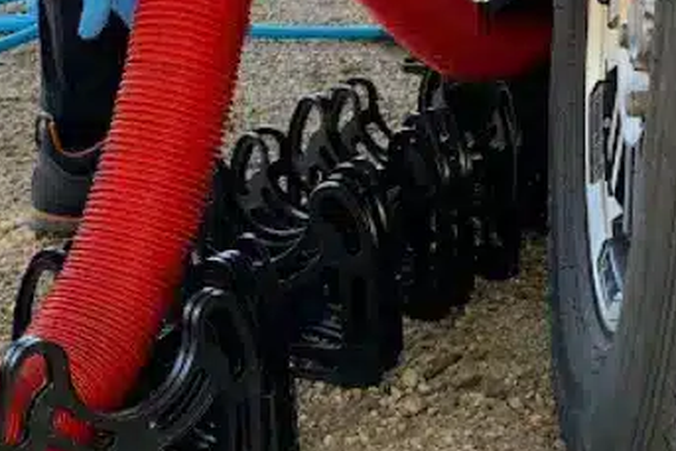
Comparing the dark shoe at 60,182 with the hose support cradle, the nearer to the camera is the hose support cradle.
